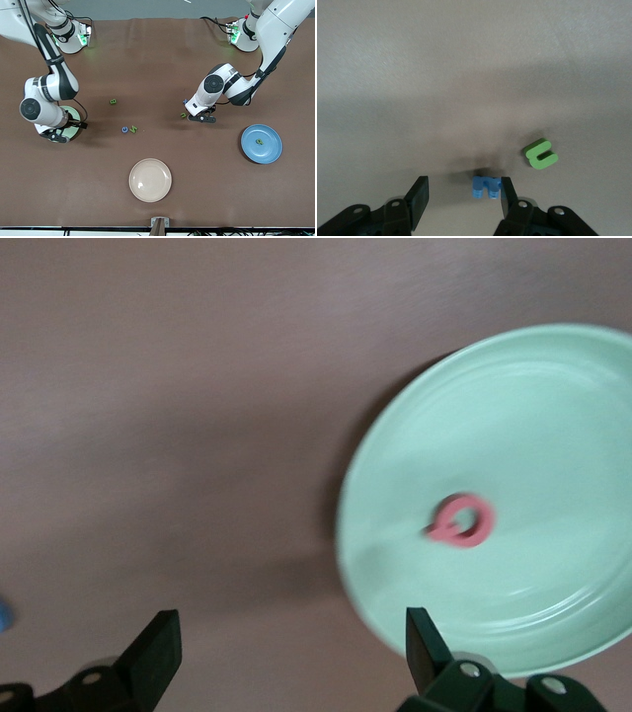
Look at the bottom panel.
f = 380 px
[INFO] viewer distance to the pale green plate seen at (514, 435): 20.9 centimeters
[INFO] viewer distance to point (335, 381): 20.2 centimeters
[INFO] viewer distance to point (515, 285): 19.0 centimeters
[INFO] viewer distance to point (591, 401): 20.2 centimeters
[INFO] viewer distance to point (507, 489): 21.8 centimeters
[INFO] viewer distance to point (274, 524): 22.4 centimeters
